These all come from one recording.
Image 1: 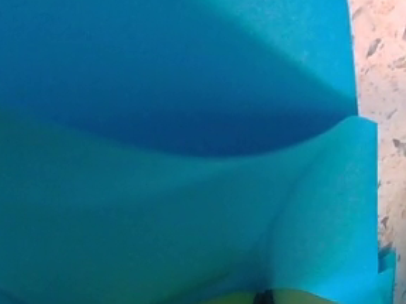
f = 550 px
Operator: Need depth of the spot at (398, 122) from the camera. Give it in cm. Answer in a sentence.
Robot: The estimated depth of the spot at (398, 122) from the camera is 10.0 cm.
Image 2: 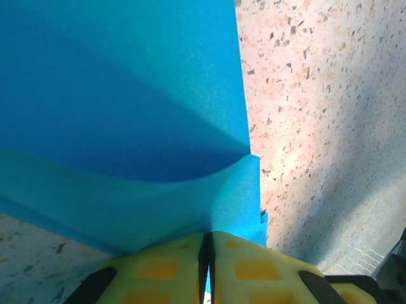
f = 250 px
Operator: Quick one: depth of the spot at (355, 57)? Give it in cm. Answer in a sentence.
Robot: Looking through the camera, the spot at (355, 57) is about 12.2 cm away.
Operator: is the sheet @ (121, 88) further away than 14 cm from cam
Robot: No
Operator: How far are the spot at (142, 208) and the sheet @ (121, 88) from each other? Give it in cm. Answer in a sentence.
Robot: The actual distance between the spot at (142, 208) and the sheet @ (121, 88) is close to 3.3 cm.
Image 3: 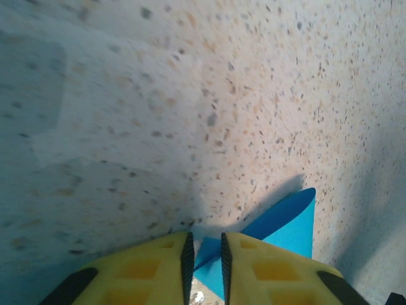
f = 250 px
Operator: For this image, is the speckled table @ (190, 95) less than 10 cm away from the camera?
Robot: Yes
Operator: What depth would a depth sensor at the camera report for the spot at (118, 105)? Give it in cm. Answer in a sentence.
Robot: Seen from the camera, the spot at (118, 105) lies at a depth of 6.8 cm.
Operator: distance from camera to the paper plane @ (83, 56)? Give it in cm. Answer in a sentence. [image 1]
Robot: Measured from the camera, the paper plane @ (83, 56) is 6.0 cm away.
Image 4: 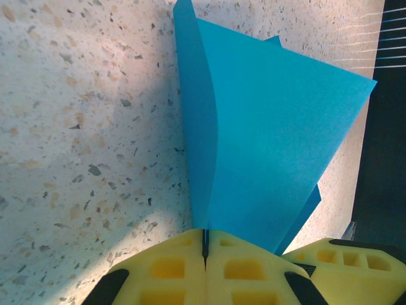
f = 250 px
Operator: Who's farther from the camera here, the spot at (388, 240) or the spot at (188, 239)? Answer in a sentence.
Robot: In terms of distance to the camera, between the spot at (388, 240) and the spot at (188, 239) the larger belongs to the spot at (388, 240).
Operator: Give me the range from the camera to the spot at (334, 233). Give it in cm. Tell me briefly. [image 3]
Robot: The spot at (334, 233) is at a depth of 18.7 cm.
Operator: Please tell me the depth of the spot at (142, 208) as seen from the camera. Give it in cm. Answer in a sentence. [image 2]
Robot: Measured from the camera, the spot at (142, 208) is 6.9 cm away.
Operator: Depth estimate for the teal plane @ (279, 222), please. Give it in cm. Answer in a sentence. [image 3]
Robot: Along the camera's viewing axis, the teal plane @ (279, 222) is 11.8 cm out.
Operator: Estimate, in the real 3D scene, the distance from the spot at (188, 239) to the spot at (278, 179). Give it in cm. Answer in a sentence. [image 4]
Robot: Going straight from the spot at (188, 239) to the spot at (278, 179) covers 6.4 cm.
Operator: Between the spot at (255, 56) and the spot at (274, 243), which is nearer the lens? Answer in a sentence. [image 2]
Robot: Comparing the spot at (274, 243) and the spot at (255, 56), the smaller distance from the camera belongs to the spot at (255, 56).
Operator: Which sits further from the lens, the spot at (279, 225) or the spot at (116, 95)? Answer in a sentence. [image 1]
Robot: Out of the spot at (116, 95) and the spot at (279, 225), the one further from the camera is the spot at (279, 225).
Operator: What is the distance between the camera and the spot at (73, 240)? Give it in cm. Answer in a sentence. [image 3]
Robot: The camera is separated from the spot at (73, 240) by 6.7 cm.
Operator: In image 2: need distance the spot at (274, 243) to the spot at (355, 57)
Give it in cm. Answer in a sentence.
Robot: Between the spot at (274, 243) and the spot at (355, 57), the distance is 10.4 cm.
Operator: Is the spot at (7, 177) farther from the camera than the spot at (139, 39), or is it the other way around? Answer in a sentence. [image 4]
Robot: Ranking the spot at (7, 177) and the spot at (139, 39) by depth, the farther comes out as the spot at (139, 39).
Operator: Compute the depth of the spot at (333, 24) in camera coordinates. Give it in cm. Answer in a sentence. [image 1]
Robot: The distance from the camera to the spot at (333, 24) is 7.9 cm.
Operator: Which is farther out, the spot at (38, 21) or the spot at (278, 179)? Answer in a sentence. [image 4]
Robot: In terms of distance to the camera, between the spot at (38, 21) and the spot at (278, 179) the larger belongs to the spot at (278, 179).
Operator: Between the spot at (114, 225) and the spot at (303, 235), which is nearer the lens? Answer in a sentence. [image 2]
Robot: Of the spot at (303, 235) and the spot at (114, 225), the one in front from the camera's view is the spot at (114, 225).
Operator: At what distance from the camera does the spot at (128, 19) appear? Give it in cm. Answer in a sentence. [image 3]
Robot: Along the camera's viewing axis, the spot at (128, 19) is 6.5 cm out.
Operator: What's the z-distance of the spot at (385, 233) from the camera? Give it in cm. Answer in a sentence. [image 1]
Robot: From the lens, the spot at (385, 233) is about 11.2 cm away.
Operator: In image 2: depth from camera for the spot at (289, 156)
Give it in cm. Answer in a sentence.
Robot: From the lens, the spot at (289, 156) is about 11.3 cm away.
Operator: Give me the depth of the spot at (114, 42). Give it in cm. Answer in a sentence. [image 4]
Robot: Looking through the camera, the spot at (114, 42) is about 8.3 cm away.
